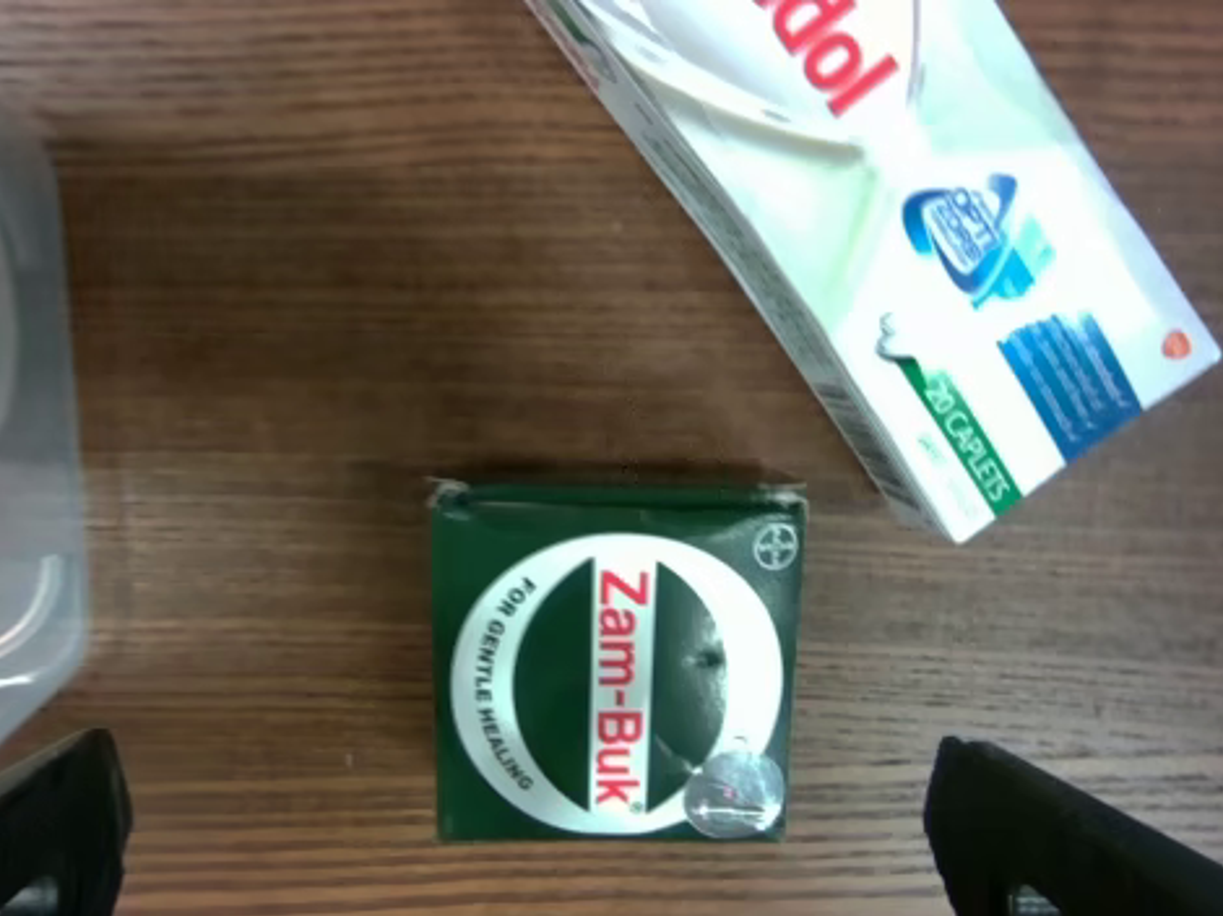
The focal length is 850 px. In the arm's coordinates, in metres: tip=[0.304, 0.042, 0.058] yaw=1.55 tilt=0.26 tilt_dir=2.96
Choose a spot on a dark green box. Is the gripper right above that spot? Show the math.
Dark green box: pixel (618, 589)
Where the gripper would land: (538, 638)
Error right in the image ~ 0.013 m
Error up in the image ~ 0.008 m
Image right, in the arm's axes = (cos(yaw), sin(yaw)) = (cos(1.55), sin(1.55)) = (0.021, 1.000)
Image up, in the arm's axes = (-sin(yaw), cos(yaw)) = (-1.000, 0.021)
Move = error right * image right + error up * image up = 0.013 * (0.021, 1.000) + 0.008 * (-1.000, 0.021) = (-0.008, 0.013) m
Target = tip + move = (0.304, 0.042) + (-0.008, 0.013) = (0.296, 0.055) m
Distance to move = sqrt((-0.008)**2 + 0.013**2) = 0.015 m
Lined up (within 0.02 m)? 0.015 < 0.02, so yes
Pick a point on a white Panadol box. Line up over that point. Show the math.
White Panadol box: pixel (849, 126)
Where the gripper would land: (538, 638)
Error right in the image ~ 0.045 m
Error up in the image ~ 0.078 m
Image right, in the arm's axes = (cos(yaw), sin(yaw)) = (cos(1.55), sin(1.55)) = (0.021, 1.000)
Image up, in the arm's axes = (-sin(yaw), cos(yaw)) = (-1.000, 0.021)
Move = error right * image right + error up * image up = 0.045 * (0.021, 1.000) + 0.078 * (-1.000, 0.021) = (-0.077, 0.047) m
Target = tip + move = (0.304, 0.042) + (-0.077, 0.047) = (0.227, 0.089) m
Distance to move = sqrt((-0.077)**2 + 0.047**2) = 0.090 m
Lined up to begin with (within 0.02 m)? 0.090 >= 0.02, so no
